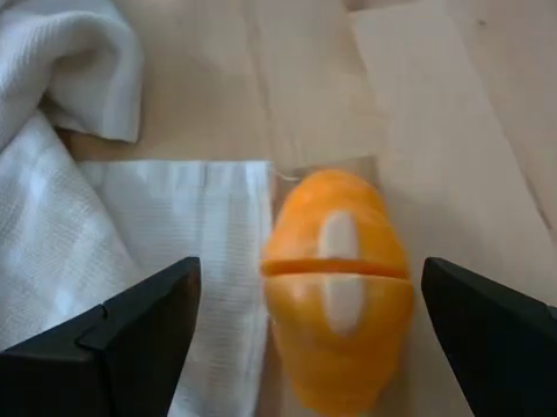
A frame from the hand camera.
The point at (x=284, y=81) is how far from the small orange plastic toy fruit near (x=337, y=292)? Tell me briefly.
They're about 9.8 centimetres apart.
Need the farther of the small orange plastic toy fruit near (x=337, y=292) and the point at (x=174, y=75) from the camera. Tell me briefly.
That's the point at (x=174, y=75).
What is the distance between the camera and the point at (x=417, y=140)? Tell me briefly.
The point at (x=417, y=140) sits about 14.4 centimetres away.
